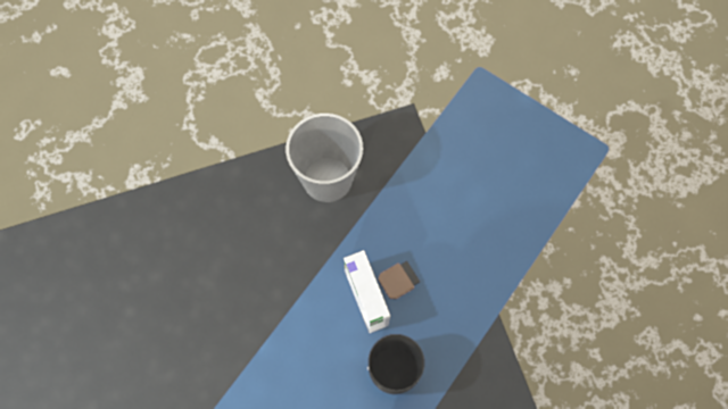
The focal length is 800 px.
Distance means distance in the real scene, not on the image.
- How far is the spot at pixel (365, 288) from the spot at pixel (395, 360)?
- Roughly 10.3 cm.
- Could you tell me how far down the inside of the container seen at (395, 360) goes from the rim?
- Roughly 6.6 cm.
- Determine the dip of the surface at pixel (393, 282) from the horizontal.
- Roughly 1°.
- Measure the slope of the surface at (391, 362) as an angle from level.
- Roughly 0°.
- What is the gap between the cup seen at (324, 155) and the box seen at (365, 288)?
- Roughly 8.5 cm.
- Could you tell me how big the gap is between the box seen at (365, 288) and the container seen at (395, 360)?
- Roughly 2.1 cm.
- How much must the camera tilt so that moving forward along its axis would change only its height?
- Roughly 20°.
